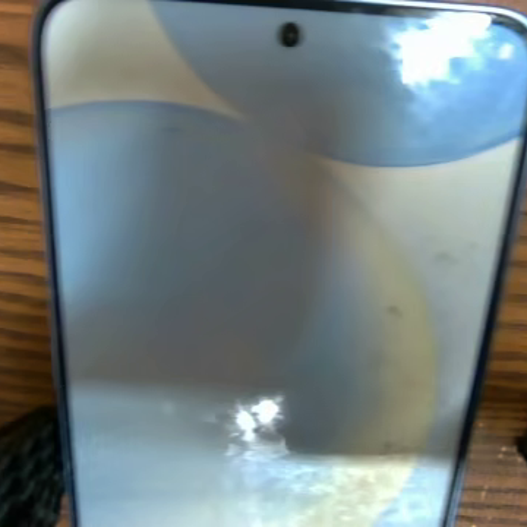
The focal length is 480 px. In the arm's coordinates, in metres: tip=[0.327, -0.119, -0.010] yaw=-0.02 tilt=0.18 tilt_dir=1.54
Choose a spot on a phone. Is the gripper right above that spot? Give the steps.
Phone: pixel (287, 141)
Going straight down, the gripper lands at: (282, 432)
Error right in the picture ~ 0.000 m
Error up in the picture ~ 0.057 m
Picture right, in the arm's axes = (cos(yaw), sin(yaw)) = (cos(-0.02), sin(-0.02)) = (1.000, -0.020)
Picture up, in the arm's axes = (-sin(yaw), cos(yaw)) = (0.020, 1.000)
Move = error right * picture right + error up * picture up = 0.000 * (1.000, -0.020) + 0.057 * (0.020, 1.000) = (0.001, 0.057) m
Goal = tip + move = (0.327, -0.119) + (0.001, 0.057) = (0.328, -0.062) m
Distance to move = sqrt(0.001**2 + 0.057**2) = 0.057 m
Lined up (within 0.02 m)? 0.057 >= 0.02, so no
